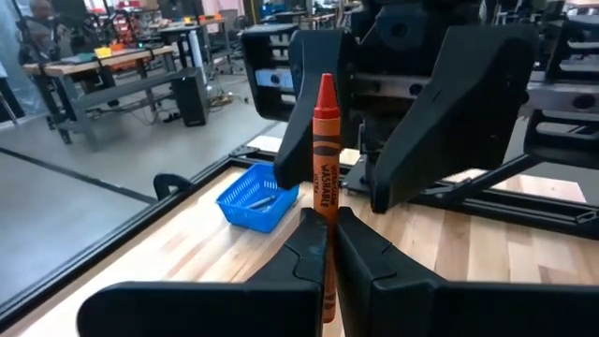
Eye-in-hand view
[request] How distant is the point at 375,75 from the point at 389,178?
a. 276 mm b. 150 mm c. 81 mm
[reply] c. 81 mm
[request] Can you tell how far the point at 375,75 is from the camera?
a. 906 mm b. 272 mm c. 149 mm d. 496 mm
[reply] c. 149 mm
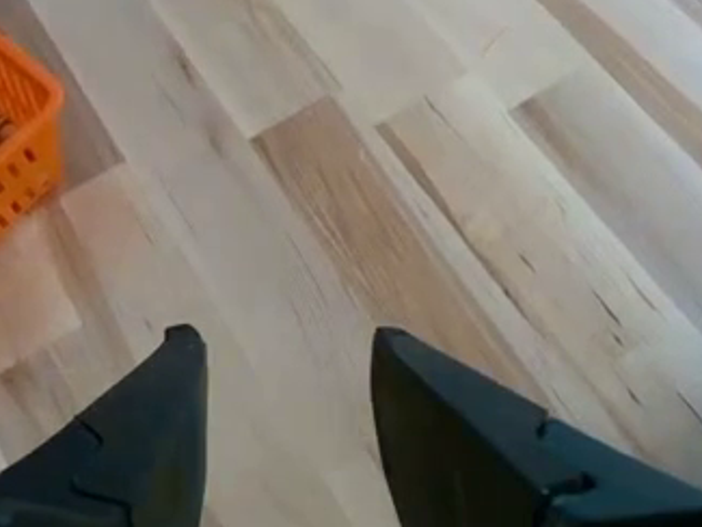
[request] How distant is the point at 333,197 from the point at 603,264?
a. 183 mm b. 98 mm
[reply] b. 98 mm
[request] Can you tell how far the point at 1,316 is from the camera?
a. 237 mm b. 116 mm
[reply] a. 237 mm
